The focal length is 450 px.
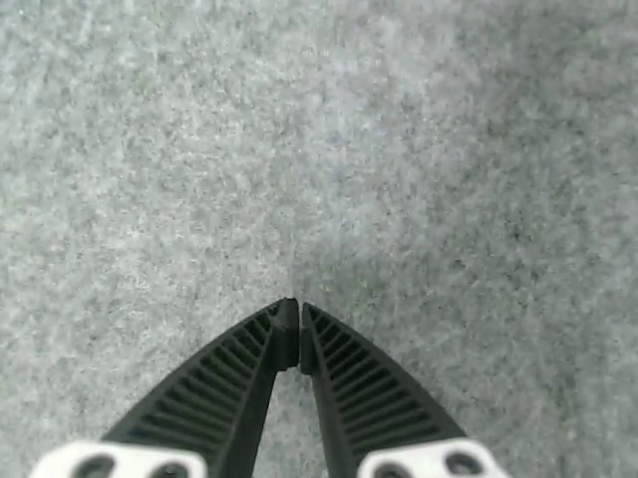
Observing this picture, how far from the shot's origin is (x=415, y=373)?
0.435 ft

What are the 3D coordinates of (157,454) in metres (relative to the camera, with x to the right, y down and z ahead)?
(-0.027, 0.034, 0.071)

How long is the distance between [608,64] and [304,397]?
136 mm

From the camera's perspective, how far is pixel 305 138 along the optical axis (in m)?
0.14

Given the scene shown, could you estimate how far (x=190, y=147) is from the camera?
0.464 ft

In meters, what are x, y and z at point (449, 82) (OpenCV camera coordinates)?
(0.037, -0.048, 0.139)

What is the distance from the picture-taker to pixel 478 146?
137mm

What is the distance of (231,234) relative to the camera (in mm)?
139

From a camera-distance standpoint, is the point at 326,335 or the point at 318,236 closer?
the point at 326,335

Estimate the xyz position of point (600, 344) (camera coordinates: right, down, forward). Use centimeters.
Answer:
(7.9, 3.0, 13.1)

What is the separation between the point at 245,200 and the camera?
13.9cm

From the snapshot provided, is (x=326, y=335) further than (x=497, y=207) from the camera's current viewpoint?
No

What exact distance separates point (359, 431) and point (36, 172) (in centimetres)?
12.9

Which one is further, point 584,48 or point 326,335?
point 584,48

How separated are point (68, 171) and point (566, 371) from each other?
0.16m

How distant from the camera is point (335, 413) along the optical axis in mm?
86

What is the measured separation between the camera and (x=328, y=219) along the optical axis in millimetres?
137

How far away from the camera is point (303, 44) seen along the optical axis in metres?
0.14

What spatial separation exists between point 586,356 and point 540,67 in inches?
3.44

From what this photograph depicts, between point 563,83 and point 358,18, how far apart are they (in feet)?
0.22
